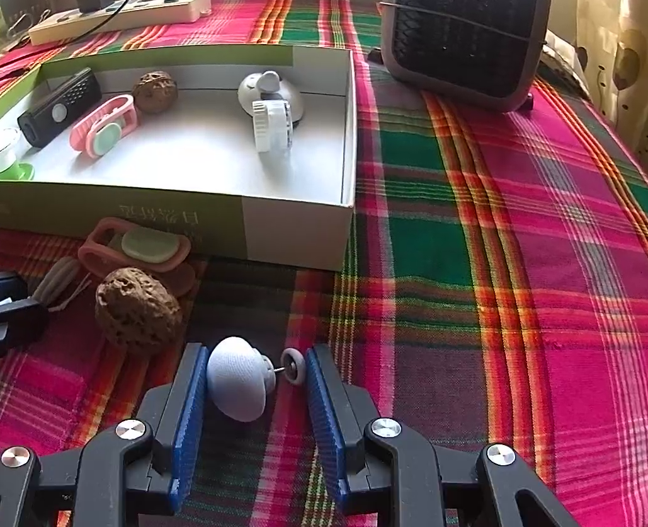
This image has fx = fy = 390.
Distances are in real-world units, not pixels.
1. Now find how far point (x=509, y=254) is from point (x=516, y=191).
Approx. 51 millimetres
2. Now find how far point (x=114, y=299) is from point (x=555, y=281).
Approx. 182 millimetres
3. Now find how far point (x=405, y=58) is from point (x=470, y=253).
Approx. 155 millimetres
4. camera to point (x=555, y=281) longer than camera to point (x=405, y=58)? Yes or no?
No
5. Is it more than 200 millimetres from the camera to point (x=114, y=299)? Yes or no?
No
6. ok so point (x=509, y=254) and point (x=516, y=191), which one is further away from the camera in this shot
Point (x=516, y=191)
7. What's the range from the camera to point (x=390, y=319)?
Approx. 141 millimetres
